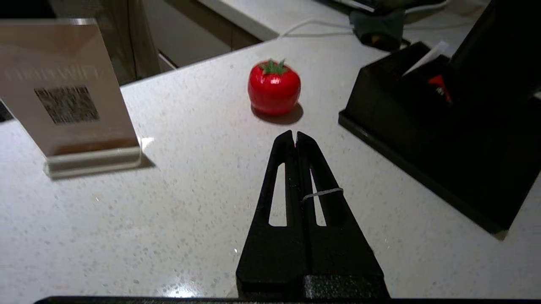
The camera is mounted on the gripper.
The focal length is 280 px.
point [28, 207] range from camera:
28 cm.
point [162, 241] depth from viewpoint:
27 cm.
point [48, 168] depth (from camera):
31 cm.
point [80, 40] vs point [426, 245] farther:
Point [426, 245].
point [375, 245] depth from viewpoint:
30 cm.
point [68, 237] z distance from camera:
26 cm.
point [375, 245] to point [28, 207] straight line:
37 cm.
